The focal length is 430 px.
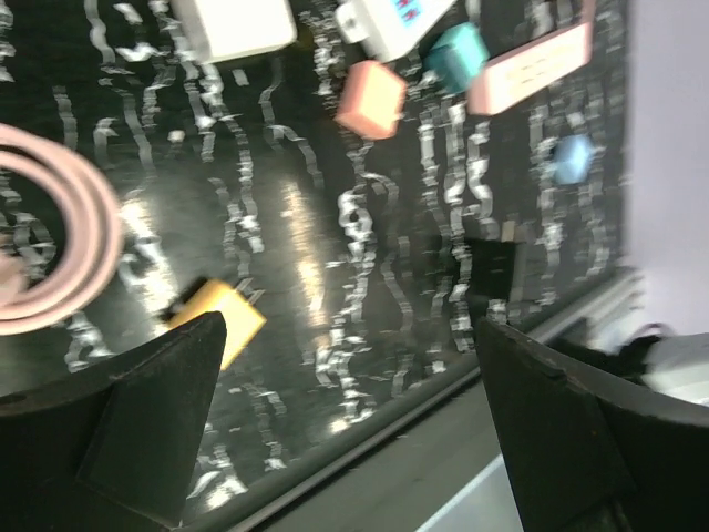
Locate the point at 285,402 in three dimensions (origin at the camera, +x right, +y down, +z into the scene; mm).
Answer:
(-55, 104, 337)

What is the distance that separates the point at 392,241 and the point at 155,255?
19.8 centimetres

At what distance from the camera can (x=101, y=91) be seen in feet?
0.77

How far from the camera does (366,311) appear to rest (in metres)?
0.38

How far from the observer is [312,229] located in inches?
13.07

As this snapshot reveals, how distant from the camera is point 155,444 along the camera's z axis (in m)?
0.10

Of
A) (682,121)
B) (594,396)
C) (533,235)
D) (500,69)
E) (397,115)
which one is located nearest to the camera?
(594,396)

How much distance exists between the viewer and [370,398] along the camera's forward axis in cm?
39.4

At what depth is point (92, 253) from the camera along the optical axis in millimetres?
233

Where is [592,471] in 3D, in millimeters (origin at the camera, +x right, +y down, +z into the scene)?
(43, 37, 78)

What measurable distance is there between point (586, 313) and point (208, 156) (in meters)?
0.60

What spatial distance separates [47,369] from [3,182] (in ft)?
0.33

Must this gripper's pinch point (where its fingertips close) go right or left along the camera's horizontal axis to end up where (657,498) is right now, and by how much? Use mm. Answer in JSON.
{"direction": "right", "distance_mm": 46}

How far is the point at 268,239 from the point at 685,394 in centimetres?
45.6

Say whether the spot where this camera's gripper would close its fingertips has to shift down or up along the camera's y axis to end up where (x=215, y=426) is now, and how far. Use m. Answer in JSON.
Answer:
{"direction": "down", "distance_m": 0.091}

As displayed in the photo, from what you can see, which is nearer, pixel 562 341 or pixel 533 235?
pixel 533 235

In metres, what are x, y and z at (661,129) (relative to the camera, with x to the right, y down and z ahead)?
(0.486, -0.224, 0.678)

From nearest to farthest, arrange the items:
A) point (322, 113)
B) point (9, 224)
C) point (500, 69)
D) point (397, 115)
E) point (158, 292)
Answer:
point (9, 224) → point (158, 292) → point (322, 113) → point (397, 115) → point (500, 69)

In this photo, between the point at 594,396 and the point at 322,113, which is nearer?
the point at 594,396

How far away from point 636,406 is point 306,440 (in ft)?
1.04

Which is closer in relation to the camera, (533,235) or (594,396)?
(594,396)

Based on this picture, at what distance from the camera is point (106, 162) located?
24.1cm

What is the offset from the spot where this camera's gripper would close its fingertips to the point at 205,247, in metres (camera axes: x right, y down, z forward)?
(-0.097, -0.034, 0.133)

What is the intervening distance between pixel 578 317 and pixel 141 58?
63.3cm

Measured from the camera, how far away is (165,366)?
0.333 ft

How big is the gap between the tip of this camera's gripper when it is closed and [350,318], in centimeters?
21.8

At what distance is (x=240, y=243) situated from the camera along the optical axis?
297mm
